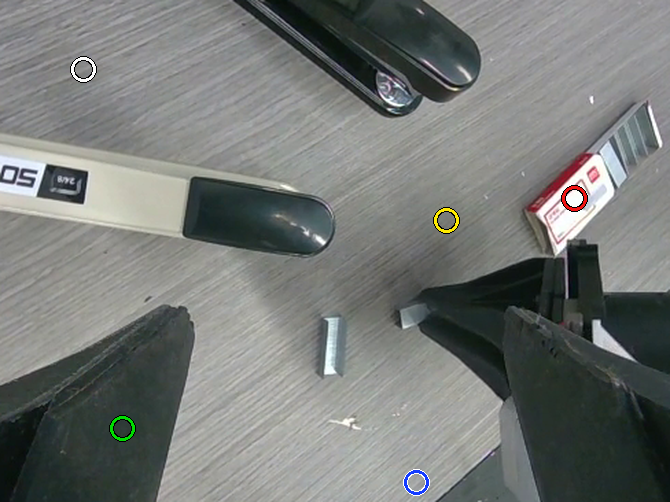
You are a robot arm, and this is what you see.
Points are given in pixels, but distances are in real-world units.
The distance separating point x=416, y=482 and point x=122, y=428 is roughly thirty centimetres.
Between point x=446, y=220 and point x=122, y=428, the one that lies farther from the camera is point x=446, y=220.
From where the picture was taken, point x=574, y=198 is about thirty-seven centimetres away.
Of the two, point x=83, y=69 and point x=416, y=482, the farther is point x=416, y=482.
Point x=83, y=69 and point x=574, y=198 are thirty-one centimetres apart.
